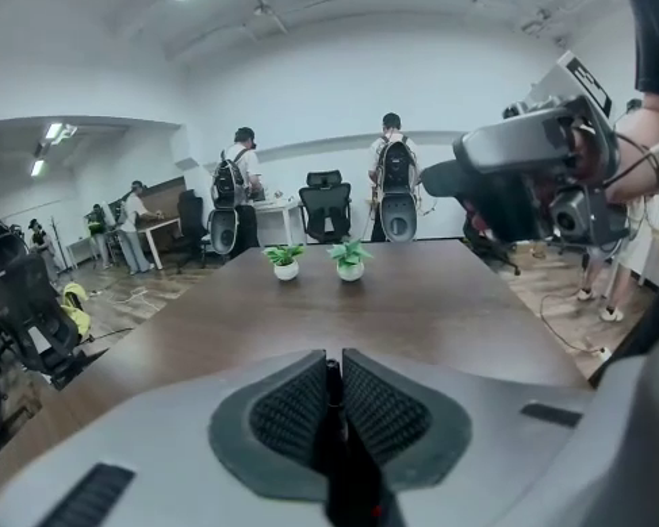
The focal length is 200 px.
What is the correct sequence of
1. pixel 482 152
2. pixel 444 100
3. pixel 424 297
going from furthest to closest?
pixel 444 100 > pixel 424 297 > pixel 482 152

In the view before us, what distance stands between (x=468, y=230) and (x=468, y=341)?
6.481 ft

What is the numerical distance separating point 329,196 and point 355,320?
1.81 meters

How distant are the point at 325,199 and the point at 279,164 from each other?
3.641 feet

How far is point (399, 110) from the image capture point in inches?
77.94

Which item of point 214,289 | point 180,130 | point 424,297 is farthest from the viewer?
point 180,130

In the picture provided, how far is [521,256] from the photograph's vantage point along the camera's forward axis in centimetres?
190.7

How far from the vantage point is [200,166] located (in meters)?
2.62

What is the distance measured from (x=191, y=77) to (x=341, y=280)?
12.415 feet

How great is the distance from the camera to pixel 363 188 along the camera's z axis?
2.55 metres

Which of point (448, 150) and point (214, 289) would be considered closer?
point (214, 289)

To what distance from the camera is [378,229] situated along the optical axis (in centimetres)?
193.7

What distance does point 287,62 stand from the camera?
1851mm

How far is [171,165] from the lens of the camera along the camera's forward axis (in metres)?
2.64

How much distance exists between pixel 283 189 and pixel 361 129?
1.34 m

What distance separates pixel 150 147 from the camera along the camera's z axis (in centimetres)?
250.2

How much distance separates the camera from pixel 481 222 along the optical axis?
0.15 metres

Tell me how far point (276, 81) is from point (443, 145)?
226.2cm

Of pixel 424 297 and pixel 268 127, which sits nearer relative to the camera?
pixel 424 297

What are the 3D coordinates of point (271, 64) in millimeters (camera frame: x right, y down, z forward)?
(-764, -2549, 1870)

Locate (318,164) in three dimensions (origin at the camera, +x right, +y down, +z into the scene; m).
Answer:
(-0.145, -1.315, 2.500)

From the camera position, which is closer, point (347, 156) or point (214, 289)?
point (214, 289)

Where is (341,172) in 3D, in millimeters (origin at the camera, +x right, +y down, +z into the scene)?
(160, -1201, 2510)
